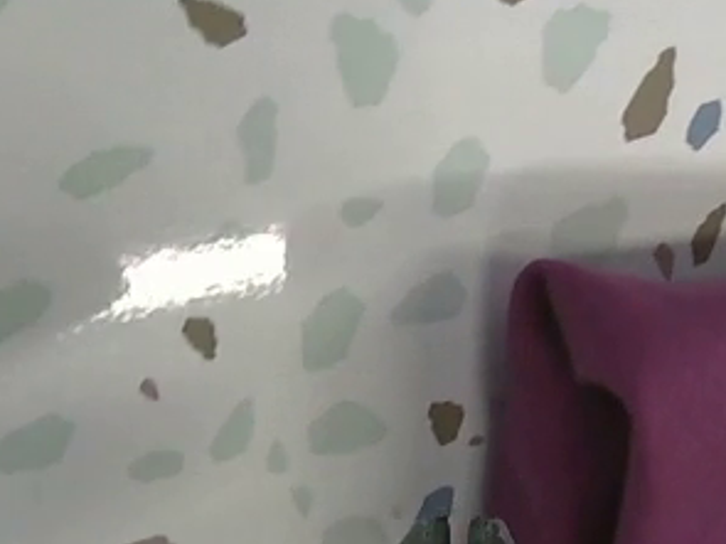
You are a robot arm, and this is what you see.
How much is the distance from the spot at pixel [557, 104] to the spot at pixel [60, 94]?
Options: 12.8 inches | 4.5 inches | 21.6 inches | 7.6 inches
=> 4.5 inches
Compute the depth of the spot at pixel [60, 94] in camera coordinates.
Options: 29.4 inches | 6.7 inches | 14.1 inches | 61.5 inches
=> 6.7 inches
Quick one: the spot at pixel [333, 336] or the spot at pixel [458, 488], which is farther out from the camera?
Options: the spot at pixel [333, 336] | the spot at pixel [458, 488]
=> the spot at pixel [458, 488]
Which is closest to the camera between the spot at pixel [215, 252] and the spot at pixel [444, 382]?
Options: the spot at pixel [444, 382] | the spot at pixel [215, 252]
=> the spot at pixel [215, 252]
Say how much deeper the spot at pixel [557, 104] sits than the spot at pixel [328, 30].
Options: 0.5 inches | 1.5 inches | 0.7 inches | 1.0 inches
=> 1.5 inches
